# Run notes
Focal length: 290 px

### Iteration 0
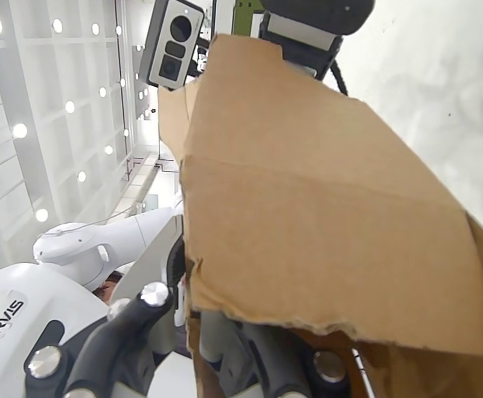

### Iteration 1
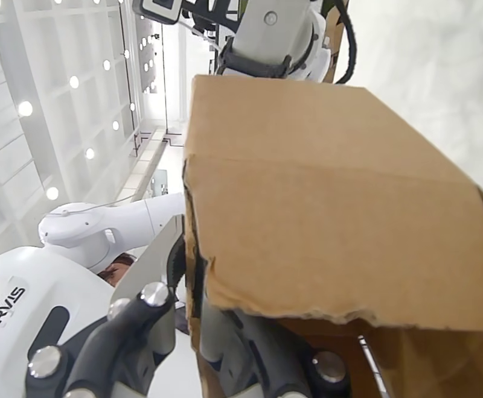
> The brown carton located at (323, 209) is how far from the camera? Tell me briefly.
73 millimeters from the camera.
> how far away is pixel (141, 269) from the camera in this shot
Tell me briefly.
It's about 92 millimeters away.
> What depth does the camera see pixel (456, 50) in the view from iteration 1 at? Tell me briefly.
Its depth is about 285 millimeters.
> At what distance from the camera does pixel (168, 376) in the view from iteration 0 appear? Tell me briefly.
Approximately 361 millimeters.
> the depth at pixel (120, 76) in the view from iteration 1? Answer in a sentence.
Pixel (120, 76) in the view from iteration 1 sits about 7041 millimeters away.
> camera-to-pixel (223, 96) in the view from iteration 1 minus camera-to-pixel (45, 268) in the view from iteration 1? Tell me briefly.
Something like -226 millimeters.
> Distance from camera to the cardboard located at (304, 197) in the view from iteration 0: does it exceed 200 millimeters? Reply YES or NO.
NO
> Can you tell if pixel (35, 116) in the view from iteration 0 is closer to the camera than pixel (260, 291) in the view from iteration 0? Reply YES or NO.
NO
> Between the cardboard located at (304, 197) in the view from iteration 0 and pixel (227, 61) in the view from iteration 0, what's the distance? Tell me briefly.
About 89 millimeters.
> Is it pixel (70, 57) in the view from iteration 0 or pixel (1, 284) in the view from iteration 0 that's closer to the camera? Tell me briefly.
Pixel (1, 284) in the view from iteration 0 is nearer.
